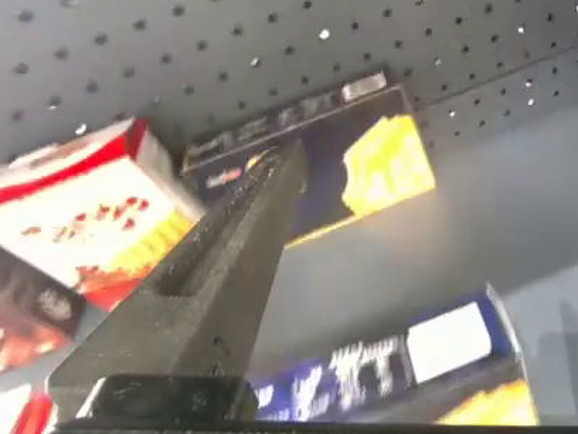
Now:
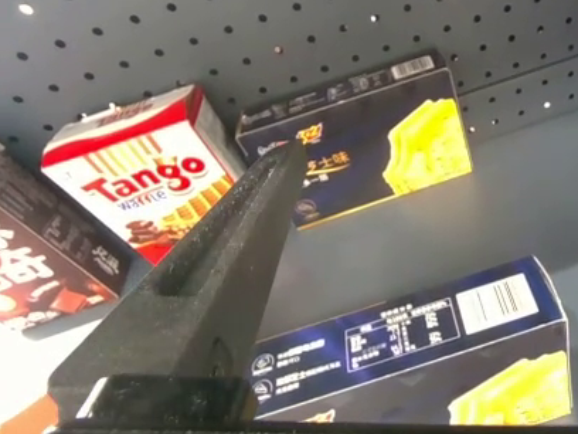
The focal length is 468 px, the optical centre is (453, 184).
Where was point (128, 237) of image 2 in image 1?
[74, 283]
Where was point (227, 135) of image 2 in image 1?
[174, 167]
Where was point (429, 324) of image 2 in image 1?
[379, 368]
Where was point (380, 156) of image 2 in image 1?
[337, 178]
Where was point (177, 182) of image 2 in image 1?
[123, 221]
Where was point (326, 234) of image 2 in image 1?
[288, 261]
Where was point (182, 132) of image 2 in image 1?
[124, 168]
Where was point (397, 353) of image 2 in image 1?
[346, 403]
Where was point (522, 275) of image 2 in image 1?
[474, 305]
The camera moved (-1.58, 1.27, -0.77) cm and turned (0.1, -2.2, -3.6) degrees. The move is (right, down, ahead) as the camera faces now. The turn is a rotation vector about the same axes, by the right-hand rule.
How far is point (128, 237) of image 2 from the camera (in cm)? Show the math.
Same point in image 1: (74, 283)
Lens distortion: too large to triangulate
Depth ≈ 32.2 cm
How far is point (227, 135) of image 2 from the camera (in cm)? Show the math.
Same point in image 1: (174, 167)
Lens distortion: small
Corrected for the turn = (174, 167) rotated by (-0.1, 2.2, 3.6) degrees = (199, 152)
Parallax in x = 199 - 227 = -28 px
Pixels from centre = 199 - 453 = -254 px
Depth = (focal length * move right - pixels from centre * move ahead) / parallax = (468 * (-1.58) - (-254) * (-0.77)) / (-28) = (-739.44 - 195.58) / (-28) = -935.02 / (-28) = 33.4 cm
